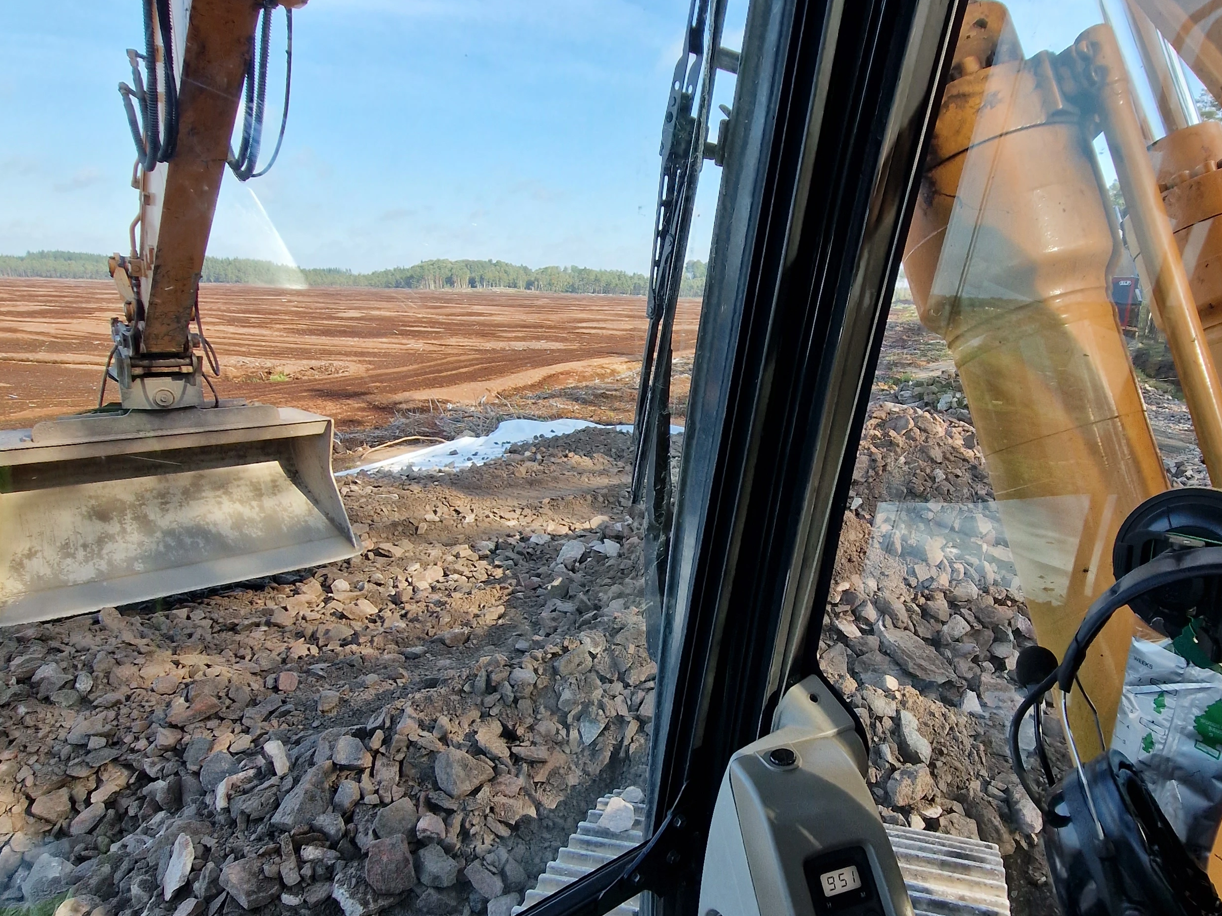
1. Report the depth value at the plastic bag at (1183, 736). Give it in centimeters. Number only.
49.2
